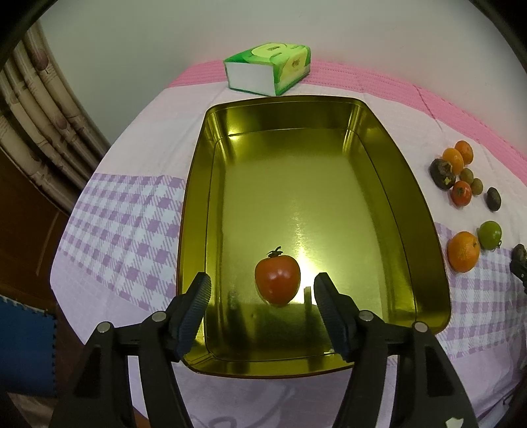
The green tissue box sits 22.7 cm from the camera.
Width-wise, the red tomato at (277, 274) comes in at 3.3 cm.
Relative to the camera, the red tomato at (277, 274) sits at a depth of 12.7 cm.
